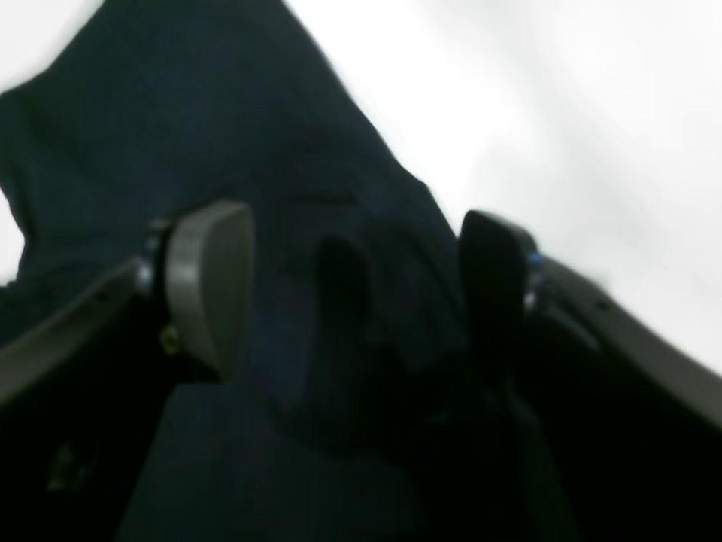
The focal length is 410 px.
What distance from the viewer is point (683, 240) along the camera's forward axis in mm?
182

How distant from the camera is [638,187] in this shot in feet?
0.612

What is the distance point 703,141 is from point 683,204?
0.028 m

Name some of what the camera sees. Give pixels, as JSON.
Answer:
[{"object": "T-shirt", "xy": [350, 317]}]

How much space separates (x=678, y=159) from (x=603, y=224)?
0.042 metres

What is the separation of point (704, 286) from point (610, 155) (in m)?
0.069

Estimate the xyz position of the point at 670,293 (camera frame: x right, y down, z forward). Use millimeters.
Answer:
(133, 10, 180)

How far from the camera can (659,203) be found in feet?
0.606

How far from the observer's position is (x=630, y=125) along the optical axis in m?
0.187

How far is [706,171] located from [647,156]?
0.079 feet

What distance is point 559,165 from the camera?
0.193 metres

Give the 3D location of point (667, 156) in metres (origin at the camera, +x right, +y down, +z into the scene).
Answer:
(0.135, -0.050, 0.184)

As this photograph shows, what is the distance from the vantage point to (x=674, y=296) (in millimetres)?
180

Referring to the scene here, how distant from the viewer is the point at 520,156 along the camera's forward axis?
19.5 cm

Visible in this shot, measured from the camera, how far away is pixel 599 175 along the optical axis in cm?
19.0
